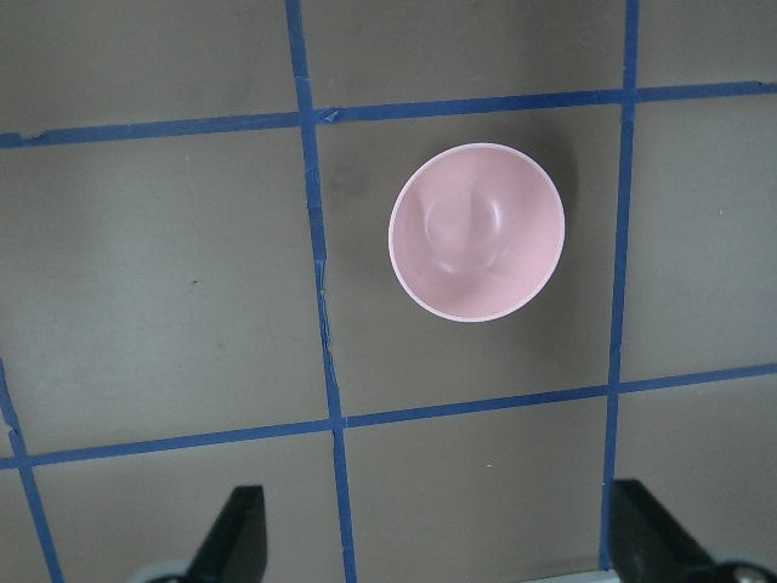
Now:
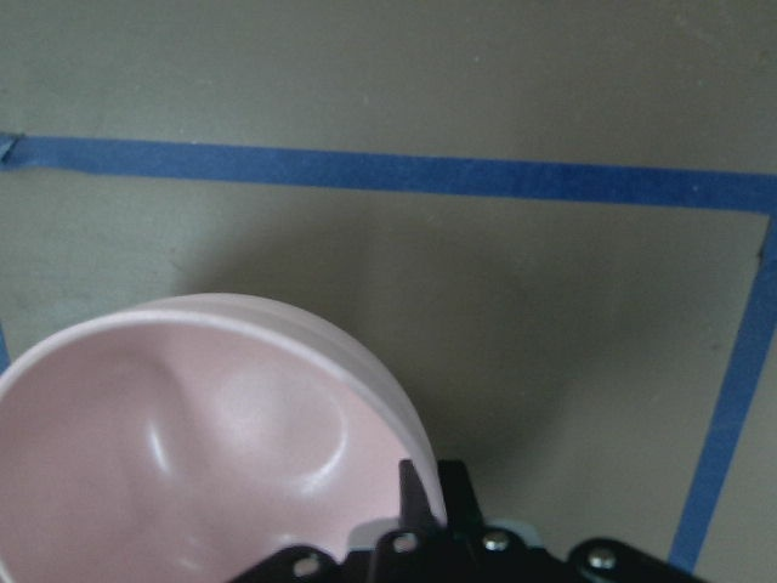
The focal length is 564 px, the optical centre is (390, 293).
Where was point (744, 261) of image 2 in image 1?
[616, 122]
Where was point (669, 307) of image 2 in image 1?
[594, 145]
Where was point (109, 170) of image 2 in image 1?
[379, 117]
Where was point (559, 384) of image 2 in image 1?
[559, 185]
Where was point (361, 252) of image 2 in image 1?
[479, 138]
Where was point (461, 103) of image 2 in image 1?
[512, 75]
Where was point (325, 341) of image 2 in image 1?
[486, 159]
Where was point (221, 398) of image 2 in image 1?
[427, 212]
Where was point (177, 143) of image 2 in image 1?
[407, 103]
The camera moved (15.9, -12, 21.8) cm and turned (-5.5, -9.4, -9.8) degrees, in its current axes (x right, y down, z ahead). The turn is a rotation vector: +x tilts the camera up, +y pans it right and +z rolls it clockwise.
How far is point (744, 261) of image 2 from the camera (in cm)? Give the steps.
In image 1: (616, 122)
Lens distortion: small
With the camera's turn undone = (616, 122) rotated by (5.5, 9.4, 9.8) degrees = (777, 98)
Parallax in y = 98 - 261 = -163 px
Pixels from centre = 98 - 293 = -195 px
Depth = (focal length × move down - pixels from centre × move ahead) / parallax = (564 × (-12) - (-195) × 21.8) / (-163) = (-6768 - (-4251)) / (-163) = -2517 / (-163) = 15.4 cm
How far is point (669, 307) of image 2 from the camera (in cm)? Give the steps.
In image 1: (594, 145)
Lens distortion: small
With the camera's turn undone = (594, 145) rotated by (5.5, 9.4, 9.8) degrees = (745, 121)
Parallax in y = 121 - 307 = -186 px
Pixels from centre = 121 - 293 = -172 px
Depth = (focal length × move down - pixels from centre × move ahead) / parallax = (564 × (-12) - (-172) × 21.8) / (-186) = (-6768 - (-3749.6)) / (-186) = -3018.4 / (-186) = 16.2 cm
